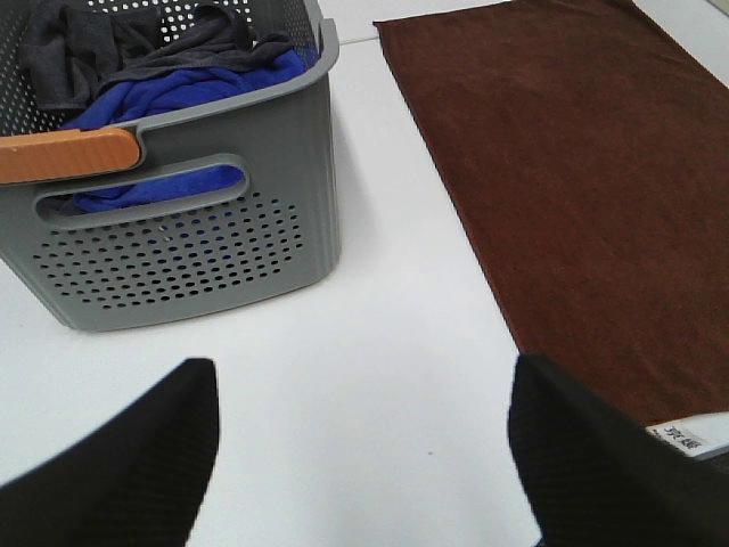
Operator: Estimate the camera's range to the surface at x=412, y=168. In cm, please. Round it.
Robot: 55 cm.
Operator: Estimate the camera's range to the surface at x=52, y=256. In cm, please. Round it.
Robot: 36 cm.
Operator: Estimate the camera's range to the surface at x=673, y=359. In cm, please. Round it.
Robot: 40 cm.
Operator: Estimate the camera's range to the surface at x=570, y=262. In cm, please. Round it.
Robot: 46 cm.
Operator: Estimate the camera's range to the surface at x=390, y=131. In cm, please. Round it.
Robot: 59 cm.
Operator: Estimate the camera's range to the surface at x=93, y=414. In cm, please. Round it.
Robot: 39 cm.
